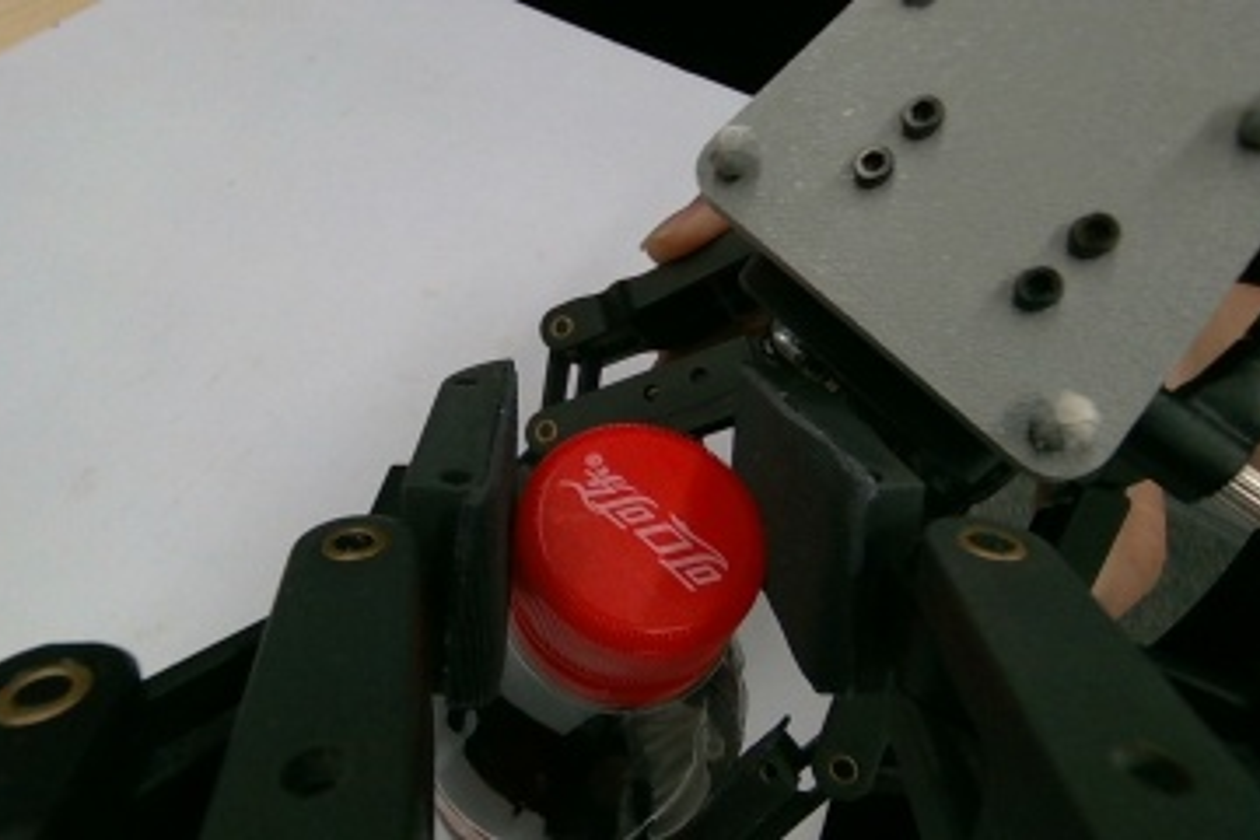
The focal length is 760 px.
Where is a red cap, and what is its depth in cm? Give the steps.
Position in the image: (638, 544)
Opposite edges: (637, 428), (637, 705)
Size in the image = 705 - 428 = 277 px
Actual size: about 3.4 cm
Depth = focal length * actual size / size in the image = 760 * 3.4 / 277 = 9.3 cm
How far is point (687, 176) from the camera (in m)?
0.42
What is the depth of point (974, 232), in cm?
9.3
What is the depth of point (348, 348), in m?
0.32
